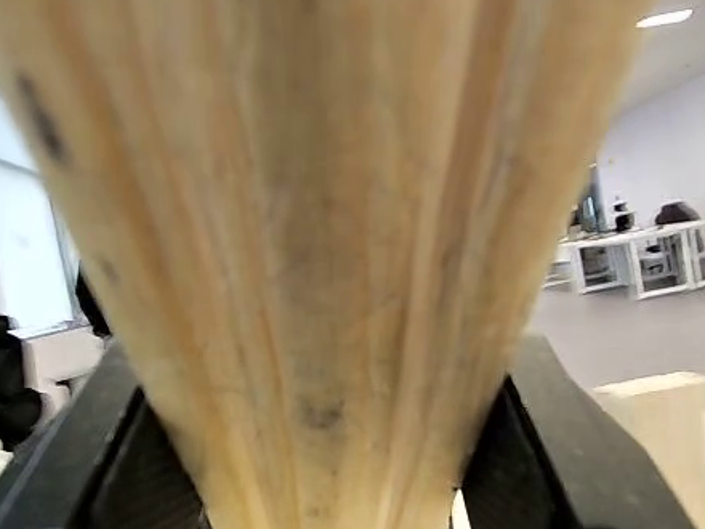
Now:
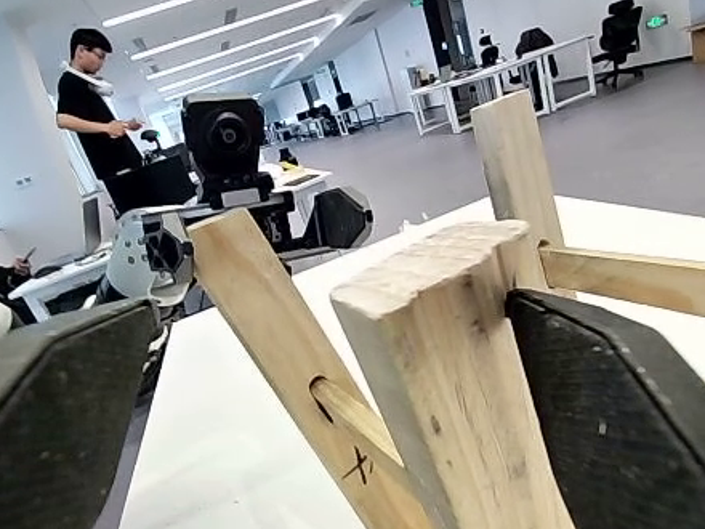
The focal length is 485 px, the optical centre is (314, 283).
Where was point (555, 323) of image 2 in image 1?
on the gripper
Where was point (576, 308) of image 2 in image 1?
on the gripper
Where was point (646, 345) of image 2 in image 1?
on the gripper
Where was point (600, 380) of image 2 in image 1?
on the gripper
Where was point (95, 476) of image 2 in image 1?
on the gripper
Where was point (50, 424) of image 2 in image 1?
on the gripper
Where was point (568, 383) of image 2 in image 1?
on the gripper
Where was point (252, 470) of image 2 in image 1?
out of view
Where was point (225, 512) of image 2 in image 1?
out of view
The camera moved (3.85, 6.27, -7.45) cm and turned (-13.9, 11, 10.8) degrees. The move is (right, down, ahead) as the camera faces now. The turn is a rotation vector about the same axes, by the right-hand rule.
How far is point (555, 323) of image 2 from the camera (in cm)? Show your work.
Same point in image 1: it moves with the camera, so can't triangulate
Depth ≈ 8.0 cm
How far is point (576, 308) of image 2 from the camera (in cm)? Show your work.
Same point in image 1: it moves with the camera, so can't triangulate
Depth ≈ 8.0 cm
